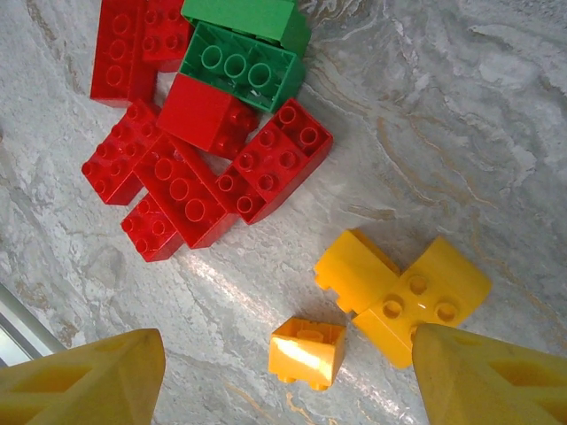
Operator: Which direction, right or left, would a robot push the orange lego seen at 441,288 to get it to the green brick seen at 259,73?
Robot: left
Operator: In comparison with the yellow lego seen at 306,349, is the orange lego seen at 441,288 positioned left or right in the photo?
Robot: right
